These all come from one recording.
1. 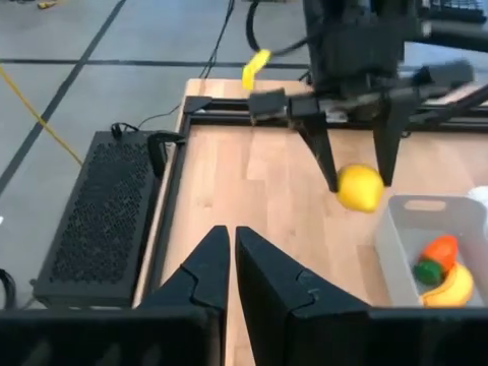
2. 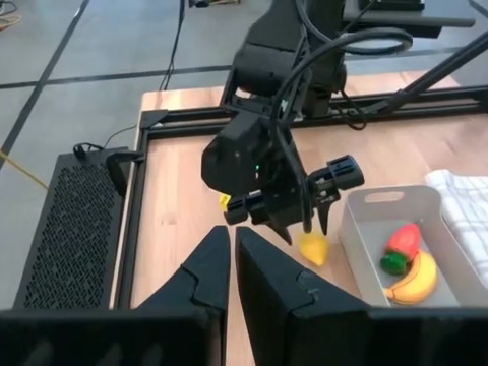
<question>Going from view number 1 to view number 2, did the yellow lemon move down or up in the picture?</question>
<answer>down</answer>
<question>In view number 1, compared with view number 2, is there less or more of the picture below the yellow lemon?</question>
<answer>more</answer>
